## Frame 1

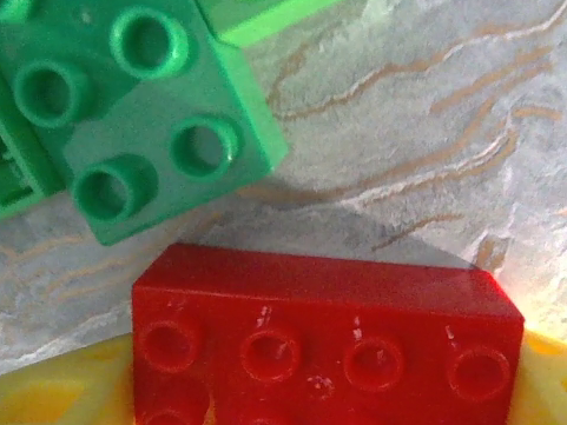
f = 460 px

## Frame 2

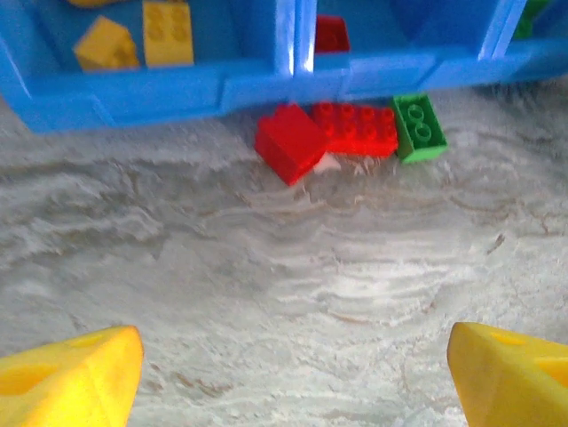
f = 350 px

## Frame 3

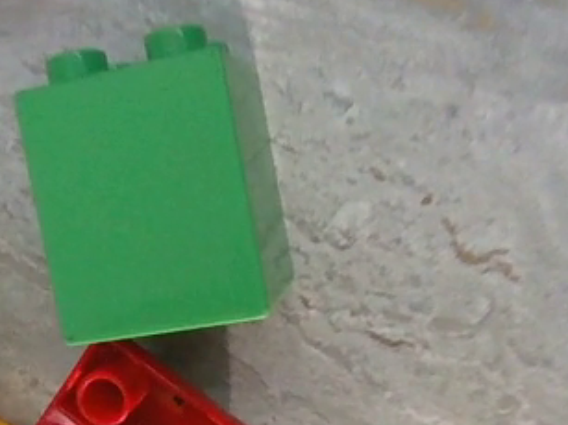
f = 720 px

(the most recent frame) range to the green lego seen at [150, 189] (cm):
10.1
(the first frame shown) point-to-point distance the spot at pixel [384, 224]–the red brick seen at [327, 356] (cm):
2.7
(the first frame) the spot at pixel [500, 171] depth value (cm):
8.4
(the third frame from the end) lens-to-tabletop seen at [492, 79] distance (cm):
7.9
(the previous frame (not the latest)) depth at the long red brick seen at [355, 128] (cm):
24.9
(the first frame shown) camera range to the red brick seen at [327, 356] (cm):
7.7
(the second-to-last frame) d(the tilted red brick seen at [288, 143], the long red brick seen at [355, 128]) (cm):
5.6
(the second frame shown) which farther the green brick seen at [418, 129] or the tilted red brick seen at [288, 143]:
green brick
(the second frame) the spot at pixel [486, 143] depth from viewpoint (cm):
30.0
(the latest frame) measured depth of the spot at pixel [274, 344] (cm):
13.3
